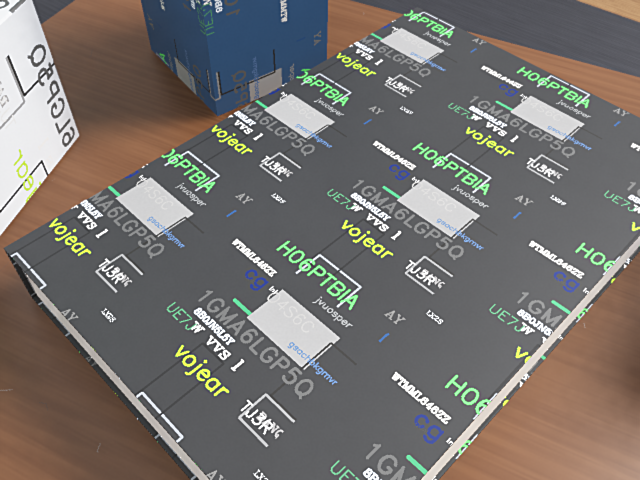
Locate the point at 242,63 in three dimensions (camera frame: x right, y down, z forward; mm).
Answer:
(-38, -87, 320)

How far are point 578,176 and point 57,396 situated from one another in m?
0.216

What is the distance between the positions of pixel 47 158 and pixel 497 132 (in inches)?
7.98

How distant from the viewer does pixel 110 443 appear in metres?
0.222

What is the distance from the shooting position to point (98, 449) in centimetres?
22.0

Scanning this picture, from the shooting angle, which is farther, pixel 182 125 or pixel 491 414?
pixel 182 125

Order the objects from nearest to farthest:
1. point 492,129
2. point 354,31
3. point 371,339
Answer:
point 371,339, point 492,129, point 354,31

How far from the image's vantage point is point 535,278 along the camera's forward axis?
22.9 cm

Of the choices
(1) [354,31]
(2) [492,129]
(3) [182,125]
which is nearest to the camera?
(2) [492,129]

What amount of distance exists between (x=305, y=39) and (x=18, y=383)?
21.1 cm

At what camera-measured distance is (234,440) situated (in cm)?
19.0

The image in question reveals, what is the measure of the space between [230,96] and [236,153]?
2.79 inches

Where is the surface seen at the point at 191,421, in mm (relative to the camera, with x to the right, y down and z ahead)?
(-38, 54, 194)

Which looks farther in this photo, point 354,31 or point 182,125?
point 354,31

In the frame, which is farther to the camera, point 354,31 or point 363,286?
point 354,31

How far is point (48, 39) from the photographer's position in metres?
0.376

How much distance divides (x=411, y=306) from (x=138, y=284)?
94mm

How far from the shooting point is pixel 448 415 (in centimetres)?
19.6

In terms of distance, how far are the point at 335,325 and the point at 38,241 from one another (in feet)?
0.372

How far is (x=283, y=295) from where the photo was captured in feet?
0.733

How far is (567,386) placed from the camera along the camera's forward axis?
0.237 meters

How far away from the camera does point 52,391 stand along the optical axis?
0.234 m

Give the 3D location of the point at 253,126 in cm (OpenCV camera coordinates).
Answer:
(-2.9, -4.9, 28.0)
